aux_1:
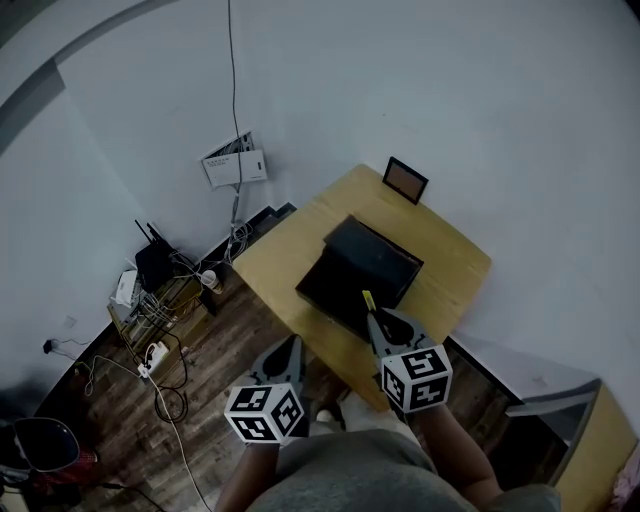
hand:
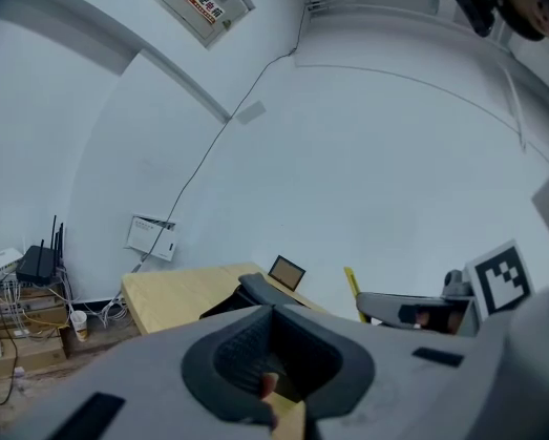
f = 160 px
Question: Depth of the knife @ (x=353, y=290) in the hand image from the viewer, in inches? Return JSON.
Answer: {"result_in": 7}

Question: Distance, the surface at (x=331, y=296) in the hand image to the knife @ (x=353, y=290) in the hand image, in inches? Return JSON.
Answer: {"result_in": 21}

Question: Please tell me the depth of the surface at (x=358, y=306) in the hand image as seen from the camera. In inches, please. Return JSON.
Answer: {"result_in": 7}

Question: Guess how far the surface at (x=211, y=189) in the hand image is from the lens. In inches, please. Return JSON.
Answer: {"result_in": 39}

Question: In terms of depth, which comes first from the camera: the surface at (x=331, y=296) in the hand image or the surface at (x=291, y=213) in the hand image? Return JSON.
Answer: {"result": "surface at (x=331, y=296) in the hand image"}

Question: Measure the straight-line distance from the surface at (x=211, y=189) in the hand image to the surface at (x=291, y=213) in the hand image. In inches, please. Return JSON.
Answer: {"result_in": 23}

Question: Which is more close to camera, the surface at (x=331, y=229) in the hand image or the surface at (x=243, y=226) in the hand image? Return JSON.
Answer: {"result": "surface at (x=331, y=229) in the hand image"}

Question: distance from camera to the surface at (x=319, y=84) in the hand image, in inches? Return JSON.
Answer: {"result_in": 32}

